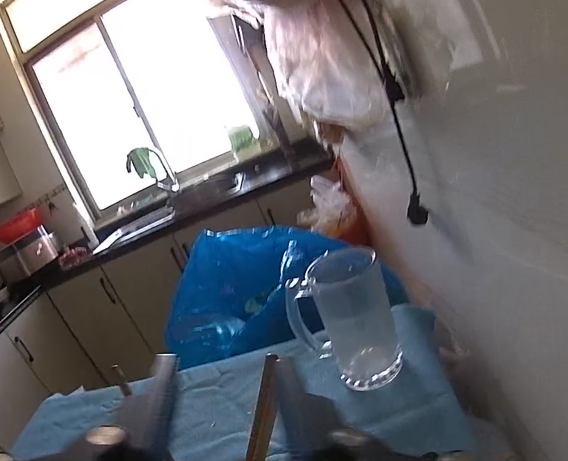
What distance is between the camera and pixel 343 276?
39.9cm

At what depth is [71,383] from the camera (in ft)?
4.591

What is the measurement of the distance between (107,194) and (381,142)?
1822 mm

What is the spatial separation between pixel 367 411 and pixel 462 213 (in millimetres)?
279

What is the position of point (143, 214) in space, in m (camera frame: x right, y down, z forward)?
(-0.763, -0.097, 1.927)

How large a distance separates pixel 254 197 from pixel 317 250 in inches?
28.76

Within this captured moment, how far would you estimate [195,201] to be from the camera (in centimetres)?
158.1

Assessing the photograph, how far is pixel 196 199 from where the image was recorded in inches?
62.29

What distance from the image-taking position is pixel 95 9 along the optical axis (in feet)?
5.511

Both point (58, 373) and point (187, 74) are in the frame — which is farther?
point (187, 74)

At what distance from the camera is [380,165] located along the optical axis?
785 mm

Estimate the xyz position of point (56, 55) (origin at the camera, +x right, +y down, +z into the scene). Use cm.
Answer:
(-131.1, -111.8, 175.4)

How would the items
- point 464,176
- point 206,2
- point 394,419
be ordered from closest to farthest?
point 394,419, point 464,176, point 206,2

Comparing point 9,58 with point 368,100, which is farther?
point 9,58

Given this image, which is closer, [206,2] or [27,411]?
[206,2]

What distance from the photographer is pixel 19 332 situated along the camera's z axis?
3.975 ft

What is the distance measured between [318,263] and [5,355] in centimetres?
136.6

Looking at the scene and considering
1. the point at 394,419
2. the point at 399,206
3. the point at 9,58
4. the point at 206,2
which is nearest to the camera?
the point at 394,419

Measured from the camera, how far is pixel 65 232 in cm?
194.1

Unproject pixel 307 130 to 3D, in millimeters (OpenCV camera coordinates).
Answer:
(127, -503, 1815)

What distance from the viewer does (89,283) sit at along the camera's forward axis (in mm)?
1482

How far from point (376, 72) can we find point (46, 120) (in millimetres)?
2078

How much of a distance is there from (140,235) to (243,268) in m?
0.848
